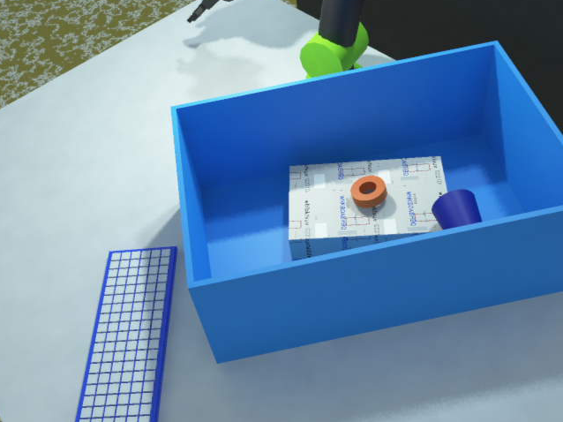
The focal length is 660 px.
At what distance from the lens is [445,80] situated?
1.23m

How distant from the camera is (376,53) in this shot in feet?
5.13

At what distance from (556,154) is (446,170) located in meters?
0.28

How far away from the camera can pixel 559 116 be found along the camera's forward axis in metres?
1.55

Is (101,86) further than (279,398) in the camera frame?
Yes

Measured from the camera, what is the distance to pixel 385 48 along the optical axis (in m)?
1.89

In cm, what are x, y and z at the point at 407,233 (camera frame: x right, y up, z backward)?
(21.6, -3.9, -113.1)

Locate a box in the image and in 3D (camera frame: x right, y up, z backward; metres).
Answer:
[351,224], at (0.123, -0.024, -1.157)

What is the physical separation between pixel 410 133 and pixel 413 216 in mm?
231

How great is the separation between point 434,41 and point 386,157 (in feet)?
1.79

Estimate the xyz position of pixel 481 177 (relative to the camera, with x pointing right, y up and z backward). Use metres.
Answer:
(0.384, 0.064, -1.270)

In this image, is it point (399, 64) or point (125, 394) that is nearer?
point (125, 394)

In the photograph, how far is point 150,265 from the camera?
1.20m

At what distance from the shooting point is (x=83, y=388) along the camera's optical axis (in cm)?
105.6

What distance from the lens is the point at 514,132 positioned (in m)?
1.17

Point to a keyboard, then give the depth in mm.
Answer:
(125, 365), 1072 mm

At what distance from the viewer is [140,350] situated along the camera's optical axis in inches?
42.98

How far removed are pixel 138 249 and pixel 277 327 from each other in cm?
35.2
